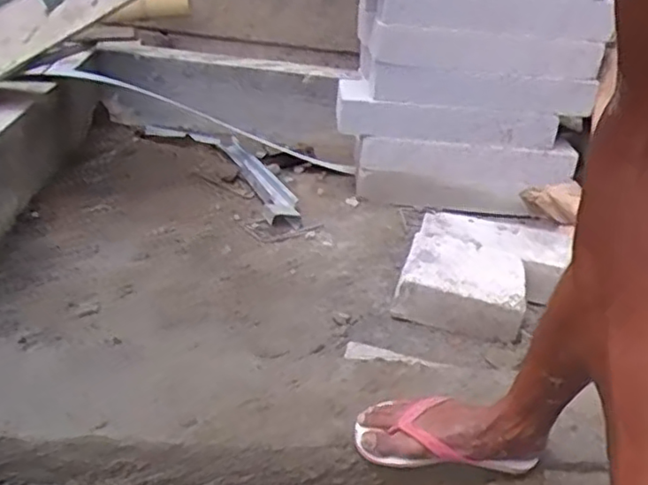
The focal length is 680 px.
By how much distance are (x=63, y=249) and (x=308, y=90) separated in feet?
3.30

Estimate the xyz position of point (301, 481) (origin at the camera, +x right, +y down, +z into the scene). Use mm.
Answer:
(-29, 310, 881)

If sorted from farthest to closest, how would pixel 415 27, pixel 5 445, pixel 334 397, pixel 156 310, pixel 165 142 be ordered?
pixel 165 142
pixel 415 27
pixel 156 310
pixel 334 397
pixel 5 445

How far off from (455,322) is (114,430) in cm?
68.9

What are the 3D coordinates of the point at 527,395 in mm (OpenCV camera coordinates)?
(235, 177, 781)

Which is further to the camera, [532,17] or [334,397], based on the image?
[532,17]

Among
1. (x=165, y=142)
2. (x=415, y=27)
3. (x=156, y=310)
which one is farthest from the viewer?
(x=165, y=142)

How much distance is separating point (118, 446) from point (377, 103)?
3.845 ft

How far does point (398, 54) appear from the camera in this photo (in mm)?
1705

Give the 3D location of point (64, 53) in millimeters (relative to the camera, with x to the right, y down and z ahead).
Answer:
(-595, -434, 1556)

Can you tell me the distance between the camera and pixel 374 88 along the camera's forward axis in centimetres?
176.2

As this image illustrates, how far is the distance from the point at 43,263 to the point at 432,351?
0.79 m

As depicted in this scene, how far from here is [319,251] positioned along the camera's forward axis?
61.15 inches

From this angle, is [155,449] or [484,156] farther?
[484,156]

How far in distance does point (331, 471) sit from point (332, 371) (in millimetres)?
163

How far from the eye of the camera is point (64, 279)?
1.32 meters

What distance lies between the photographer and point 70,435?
829 millimetres

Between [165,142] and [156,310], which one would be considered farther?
[165,142]

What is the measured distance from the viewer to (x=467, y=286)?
1.29 m

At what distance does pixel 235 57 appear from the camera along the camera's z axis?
85.96 inches

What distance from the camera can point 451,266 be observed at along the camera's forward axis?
1.33m

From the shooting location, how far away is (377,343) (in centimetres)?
123.8

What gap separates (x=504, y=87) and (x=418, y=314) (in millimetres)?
737
